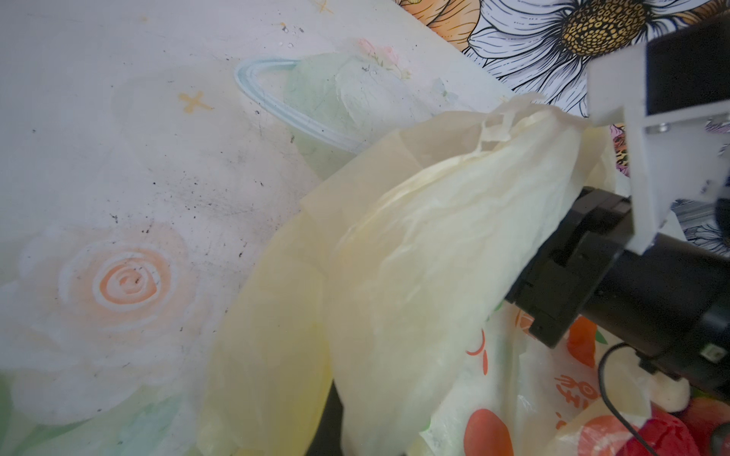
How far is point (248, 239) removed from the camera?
185 mm

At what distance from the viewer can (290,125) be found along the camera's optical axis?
9.31 inches

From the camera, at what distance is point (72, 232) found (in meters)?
0.146

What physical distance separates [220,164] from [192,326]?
0.108 meters

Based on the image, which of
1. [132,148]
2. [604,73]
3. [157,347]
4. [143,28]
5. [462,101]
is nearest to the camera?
[604,73]

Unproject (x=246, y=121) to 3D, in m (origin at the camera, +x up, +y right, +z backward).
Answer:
(0.078, -0.093, -0.219)

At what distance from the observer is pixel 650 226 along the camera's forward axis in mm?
116

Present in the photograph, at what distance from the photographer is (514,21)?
1.305 feet

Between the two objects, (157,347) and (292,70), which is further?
(292,70)

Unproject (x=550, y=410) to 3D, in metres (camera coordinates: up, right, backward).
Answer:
(-0.154, 0.168, -0.221)

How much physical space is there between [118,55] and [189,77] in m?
0.047

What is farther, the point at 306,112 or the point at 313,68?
the point at 313,68

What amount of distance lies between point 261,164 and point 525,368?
29.3 cm

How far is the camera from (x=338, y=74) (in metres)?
0.290

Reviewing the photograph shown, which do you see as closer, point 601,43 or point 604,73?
point 604,73

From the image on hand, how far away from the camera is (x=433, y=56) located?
0.398 m

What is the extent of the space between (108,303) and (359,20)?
0.386 meters

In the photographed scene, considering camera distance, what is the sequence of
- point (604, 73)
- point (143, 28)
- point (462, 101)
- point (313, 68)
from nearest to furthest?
1. point (604, 73)
2. point (143, 28)
3. point (313, 68)
4. point (462, 101)

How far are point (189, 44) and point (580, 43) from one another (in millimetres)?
545

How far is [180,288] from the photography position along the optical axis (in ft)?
0.520

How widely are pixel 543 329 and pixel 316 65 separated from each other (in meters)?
0.294

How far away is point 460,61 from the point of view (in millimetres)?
428

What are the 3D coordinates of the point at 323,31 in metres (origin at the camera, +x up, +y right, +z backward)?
(0.209, -0.039, -0.306)
